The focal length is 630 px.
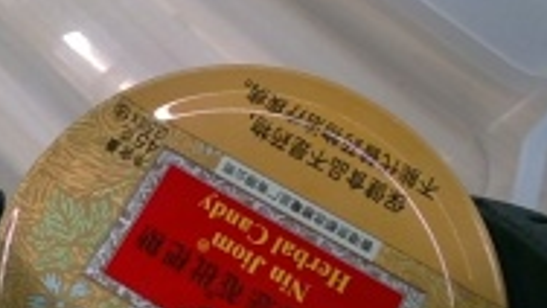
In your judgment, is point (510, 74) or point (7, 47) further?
point (510, 74)

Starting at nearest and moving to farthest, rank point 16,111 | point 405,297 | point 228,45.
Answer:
point 405,297
point 16,111
point 228,45

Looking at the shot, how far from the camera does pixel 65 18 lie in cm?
25.6

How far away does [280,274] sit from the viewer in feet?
0.262

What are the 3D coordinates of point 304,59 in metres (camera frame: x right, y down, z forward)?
(0.011, -0.038, 0.264)

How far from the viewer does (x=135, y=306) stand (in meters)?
0.076

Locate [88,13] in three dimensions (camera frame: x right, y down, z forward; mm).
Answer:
(-78, -59, 259)

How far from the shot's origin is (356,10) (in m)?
0.277

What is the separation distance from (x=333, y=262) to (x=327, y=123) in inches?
0.72

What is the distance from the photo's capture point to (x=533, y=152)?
135 millimetres

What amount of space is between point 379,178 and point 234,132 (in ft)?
0.064

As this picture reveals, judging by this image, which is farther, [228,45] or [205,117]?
[228,45]

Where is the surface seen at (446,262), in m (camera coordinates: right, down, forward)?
(0.021, 0.014, 0.084)

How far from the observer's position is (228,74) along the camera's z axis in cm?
8.6

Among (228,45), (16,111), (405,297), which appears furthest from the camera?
(228,45)

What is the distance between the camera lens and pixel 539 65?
278 mm

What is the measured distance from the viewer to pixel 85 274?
77 mm

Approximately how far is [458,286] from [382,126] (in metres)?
0.022

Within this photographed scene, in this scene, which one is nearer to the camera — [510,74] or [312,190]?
[312,190]

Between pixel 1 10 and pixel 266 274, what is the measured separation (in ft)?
0.725

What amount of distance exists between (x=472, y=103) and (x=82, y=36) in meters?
0.159

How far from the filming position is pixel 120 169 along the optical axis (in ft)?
0.264

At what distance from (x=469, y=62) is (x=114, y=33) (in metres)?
0.145
